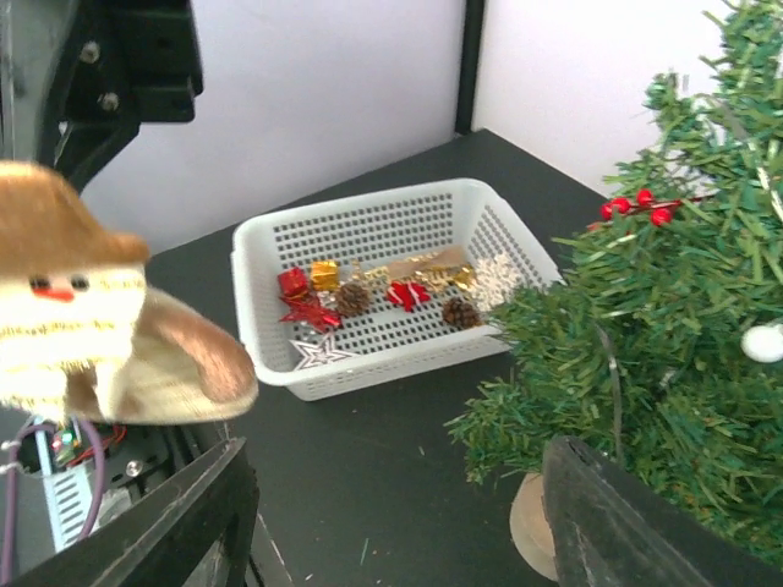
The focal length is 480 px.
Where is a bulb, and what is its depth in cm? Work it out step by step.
Pixel: (762, 341)
Endpoints: (762, 325), (762, 362)
Size in pixels = 362 − 325 = 37 px
Real size ≈ 1.5 cm
Distance = focal length × real size ÷ size in pixels = 480 × 1.5 ÷ 37 = 19.5 cm
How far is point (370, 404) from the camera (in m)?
0.546
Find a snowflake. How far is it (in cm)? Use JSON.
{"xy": [498, 275], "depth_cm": 61.2}
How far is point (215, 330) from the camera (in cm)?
16.1
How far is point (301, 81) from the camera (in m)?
0.770
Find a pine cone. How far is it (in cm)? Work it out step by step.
Pixel: (351, 299)
Endpoints: (335, 299), (370, 299)
Size in pixels = 370 − 335 = 35 px
Real size ≈ 4.5 cm
Distance = focal length × real size ÷ size in pixels = 480 × 4.5 ÷ 35 = 61.7 cm
